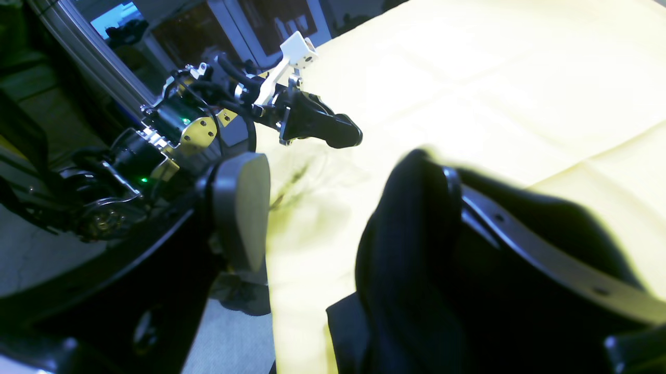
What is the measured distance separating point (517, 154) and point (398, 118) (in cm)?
18.8

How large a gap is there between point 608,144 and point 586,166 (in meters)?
0.042

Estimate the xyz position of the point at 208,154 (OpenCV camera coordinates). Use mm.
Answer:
(-171, -45, 388)

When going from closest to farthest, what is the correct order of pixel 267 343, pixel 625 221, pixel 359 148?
pixel 625 221 < pixel 359 148 < pixel 267 343

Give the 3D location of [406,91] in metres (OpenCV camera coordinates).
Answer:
(0.131, -0.175, 0.519)

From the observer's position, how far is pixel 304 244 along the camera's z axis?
0.379 meters

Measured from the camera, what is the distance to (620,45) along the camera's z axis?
1.336 feet

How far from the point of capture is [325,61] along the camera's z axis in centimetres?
72.1

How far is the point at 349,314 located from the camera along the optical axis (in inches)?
11.69

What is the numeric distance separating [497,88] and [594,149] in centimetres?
16.8

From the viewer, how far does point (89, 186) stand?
1.120ft

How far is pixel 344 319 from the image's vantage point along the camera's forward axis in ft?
0.970

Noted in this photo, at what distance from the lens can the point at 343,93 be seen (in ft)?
1.936

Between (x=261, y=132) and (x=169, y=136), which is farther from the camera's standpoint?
(x=261, y=132)

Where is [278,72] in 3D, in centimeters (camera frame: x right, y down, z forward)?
(-6.6, -13.7, 33.8)

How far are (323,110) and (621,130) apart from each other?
0.346 m

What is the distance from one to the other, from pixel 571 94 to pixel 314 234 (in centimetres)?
39.6

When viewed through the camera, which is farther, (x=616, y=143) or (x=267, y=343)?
(x=267, y=343)

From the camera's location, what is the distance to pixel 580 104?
0.367m

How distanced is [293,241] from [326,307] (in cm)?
10.7

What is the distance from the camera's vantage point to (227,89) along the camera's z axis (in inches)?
14.15

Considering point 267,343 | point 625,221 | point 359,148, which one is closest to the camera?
point 625,221
